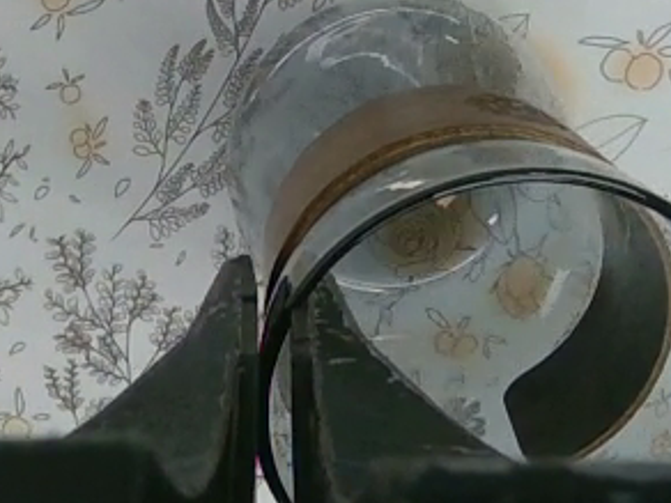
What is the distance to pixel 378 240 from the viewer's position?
0.266 meters

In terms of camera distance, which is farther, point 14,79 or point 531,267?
point 531,267

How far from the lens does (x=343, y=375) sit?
0.318ft

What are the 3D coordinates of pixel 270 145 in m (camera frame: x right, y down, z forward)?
(-0.019, -0.030, 0.255)

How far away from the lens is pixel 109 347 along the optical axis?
0.902 feet

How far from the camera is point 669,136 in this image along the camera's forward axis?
0.861 feet

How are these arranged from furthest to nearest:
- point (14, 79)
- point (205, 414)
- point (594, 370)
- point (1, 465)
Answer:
point (14, 79) > point (594, 370) > point (205, 414) > point (1, 465)

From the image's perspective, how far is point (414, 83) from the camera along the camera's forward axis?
247 mm

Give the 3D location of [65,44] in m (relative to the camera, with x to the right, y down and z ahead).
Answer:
(-0.076, -0.058, 0.246)

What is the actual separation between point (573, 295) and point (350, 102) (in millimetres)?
89

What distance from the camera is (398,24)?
0.247 meters

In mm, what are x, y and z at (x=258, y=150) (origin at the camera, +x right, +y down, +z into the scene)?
(-22, -29, 256)

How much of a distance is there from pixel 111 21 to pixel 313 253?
5.52 inches

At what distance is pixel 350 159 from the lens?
15.8cm

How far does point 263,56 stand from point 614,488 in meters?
0.226

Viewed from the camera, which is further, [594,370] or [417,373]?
[417,373]

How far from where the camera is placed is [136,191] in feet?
0.853

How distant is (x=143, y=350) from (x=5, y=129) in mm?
78

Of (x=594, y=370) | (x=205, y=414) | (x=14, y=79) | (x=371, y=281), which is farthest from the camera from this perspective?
(x=371, y=281)

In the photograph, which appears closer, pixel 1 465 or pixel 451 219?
pixel 1 465

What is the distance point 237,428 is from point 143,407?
1.1cm

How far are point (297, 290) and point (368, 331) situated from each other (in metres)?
0.152

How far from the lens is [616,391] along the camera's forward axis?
0.179m
